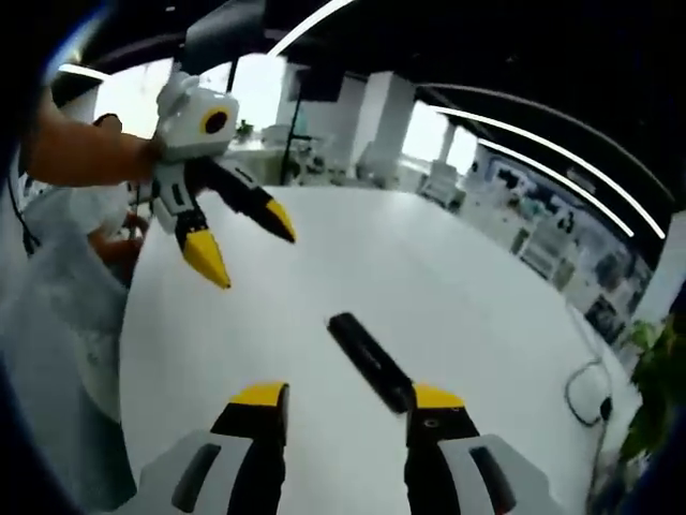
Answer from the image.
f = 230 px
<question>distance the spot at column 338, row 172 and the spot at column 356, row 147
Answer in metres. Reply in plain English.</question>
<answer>The segment joining the spot at column 338, row 172 and the spot at column 356, row 147 has a length of 1.625 m.</answer>
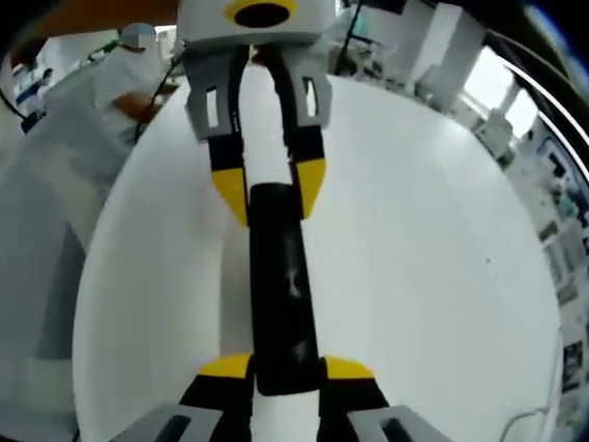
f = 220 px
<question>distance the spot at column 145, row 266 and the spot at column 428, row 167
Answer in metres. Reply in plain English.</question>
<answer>The segment joining the spot at column 145, row 266 and the spot at column 428, row 167 has a length of 0.495 m.</answer>
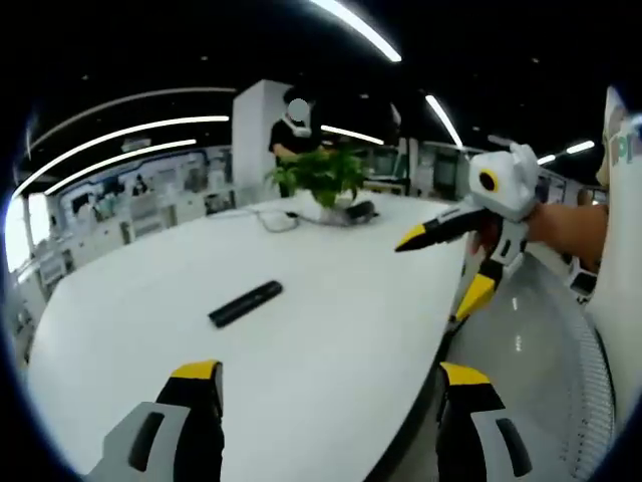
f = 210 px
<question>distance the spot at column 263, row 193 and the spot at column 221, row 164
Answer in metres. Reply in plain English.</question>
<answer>The segment joining the spot at column 263, row 193 and the spot at column 221, row 164 has a length of 1.227 m.</answer>
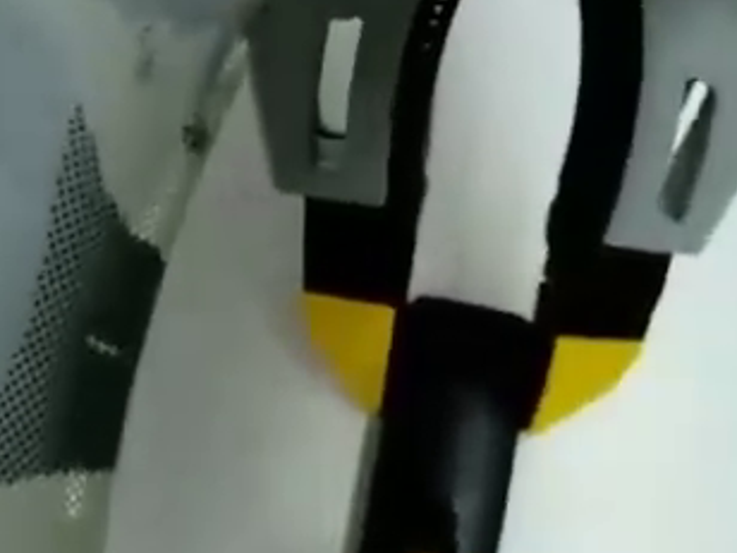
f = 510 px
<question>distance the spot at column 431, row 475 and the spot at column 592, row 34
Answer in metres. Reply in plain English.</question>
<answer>The segment joining the spot at column 431, row 475 and the spot at column 592, row 34 has a length of 0.108 m.</answer>
